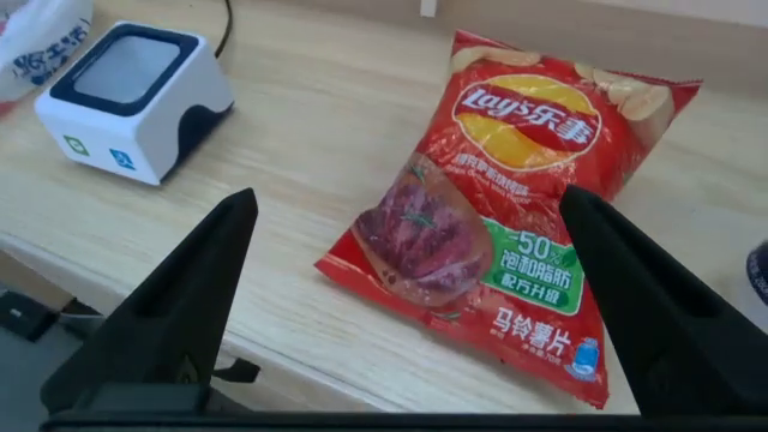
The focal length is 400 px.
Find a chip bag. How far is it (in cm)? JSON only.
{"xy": [457, 253], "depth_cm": 21.6}
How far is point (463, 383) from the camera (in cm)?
23.5
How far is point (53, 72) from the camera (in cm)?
41.4
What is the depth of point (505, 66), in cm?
25.8
